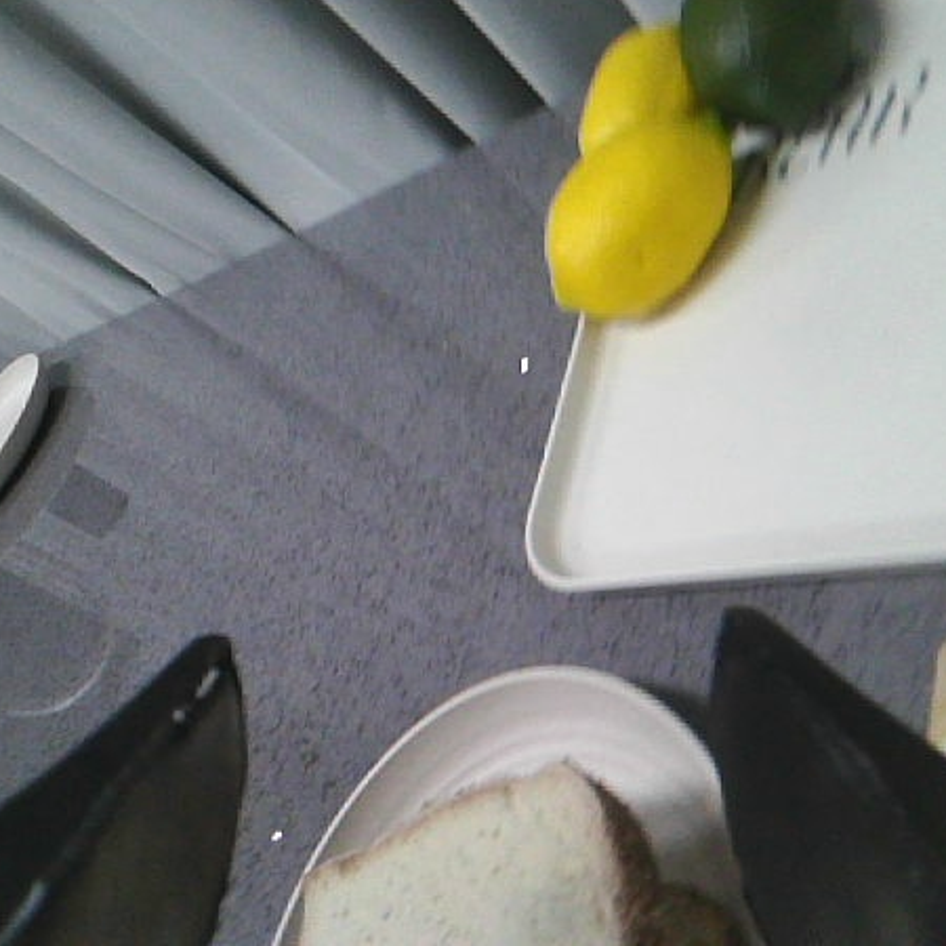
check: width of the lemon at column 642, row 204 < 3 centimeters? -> no
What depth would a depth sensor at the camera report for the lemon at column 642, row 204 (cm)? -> around 40.1 centimeters
